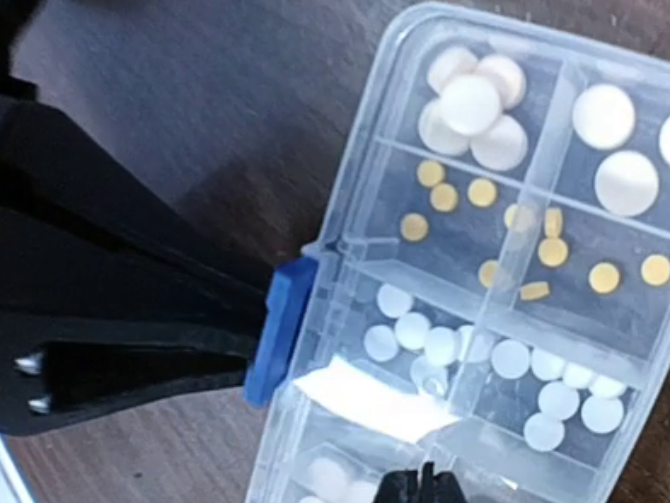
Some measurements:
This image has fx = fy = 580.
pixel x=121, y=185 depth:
105 millimeters
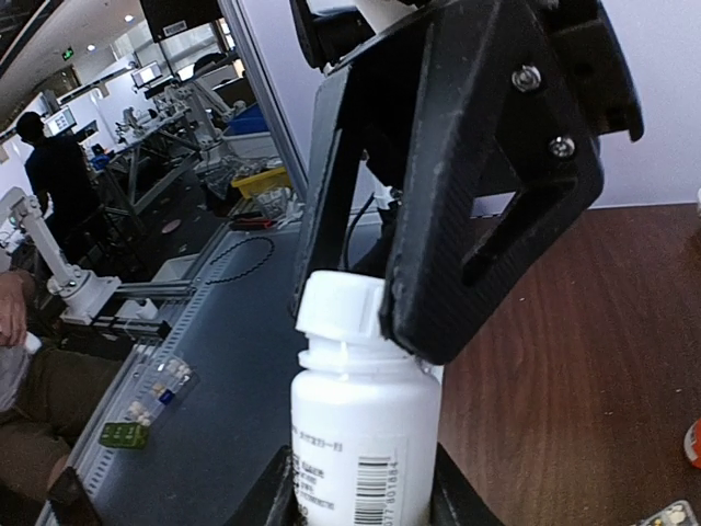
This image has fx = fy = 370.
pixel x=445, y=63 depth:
68 millimeters
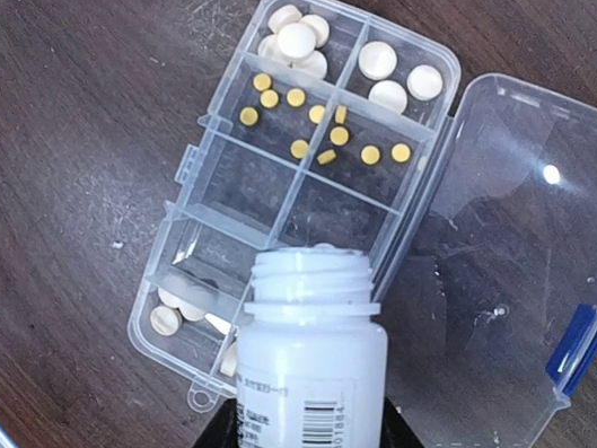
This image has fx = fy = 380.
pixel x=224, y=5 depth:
120 millimeters
